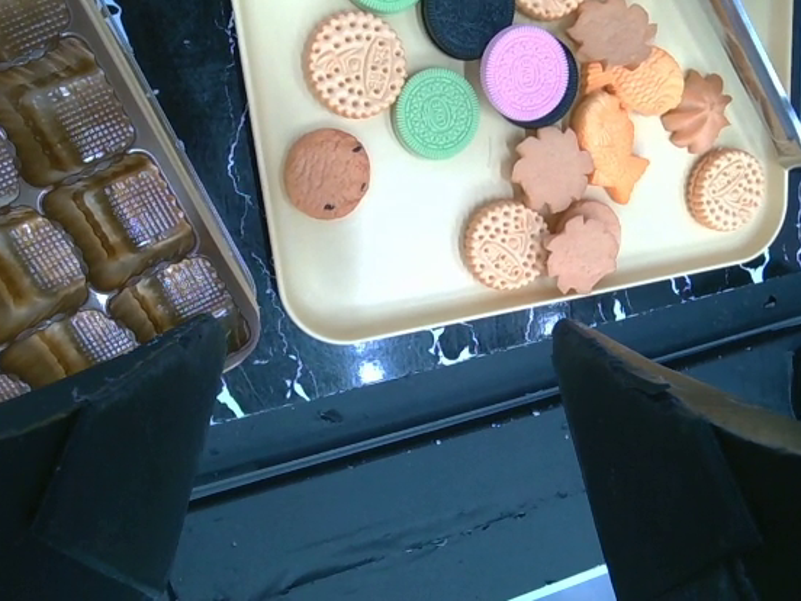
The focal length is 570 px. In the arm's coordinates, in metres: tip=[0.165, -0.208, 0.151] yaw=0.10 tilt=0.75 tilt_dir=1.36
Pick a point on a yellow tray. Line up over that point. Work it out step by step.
Yellow tray: pixel (378, 273)
Where the gripper would land: (316, 253)
Error right in the picture ≈ 0.032 m
Error up in the picture ≈ -0.011 m
Picture right, in the arm's axes = (cos(yaw), sin(yaw)) = (cos(0.10), sin(0.10)) = (0.995, 0.100)
Picture up, in the arm's axes = (-sin(yaw), cos(yaw)) = (-0.100, 0.995)
Move = error right × picture right + error up × picture up = 0.032 × (0.995, 0.100) + (-0.011) × (-0.100, 0.995) = (0.033, -0.008) m
Target = tip + move = (0.165, -0.208) + (0.033, -0.008) = (0.198, -0.216) m
Distance to move = √(0.033² + (-0.008)²) = 0.034 m
Lined up already (within 0.02 m)? 0.034 ≥ 0.02, so no
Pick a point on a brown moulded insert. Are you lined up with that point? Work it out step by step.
Brown moulded insert: pixel (16, 270)
Where the gripper would land: (316, 253)
Error right in the picture ≈ -0.119 m
Error up in the picture ≈ 0.002 m
Picture right, in the arm's axes = (cos(yaw), sin(yaw)) = (cos(0.10), sin(0.10)) = (0.995, 0.100)
Picture up, in the arm's axes = (-sin(yaw), cos(yaw)) = (-0.100, 0.995)
Move = error right × picture right + error up × picture up = -0.119 × (0.995, 0.100) + 0.002 × (-0.100, 0.995) = (-0.119, -0.010) m
Target = tip + move = (0.165, -0.208) + (-0.119, -0.010) = (0.046, -0.218) m
Distance to move = √((-0.119)² + (-0.010)²) = 0.119 m
Lined up (within 0.02 m)? 0.119 ≥ 0.02, so no
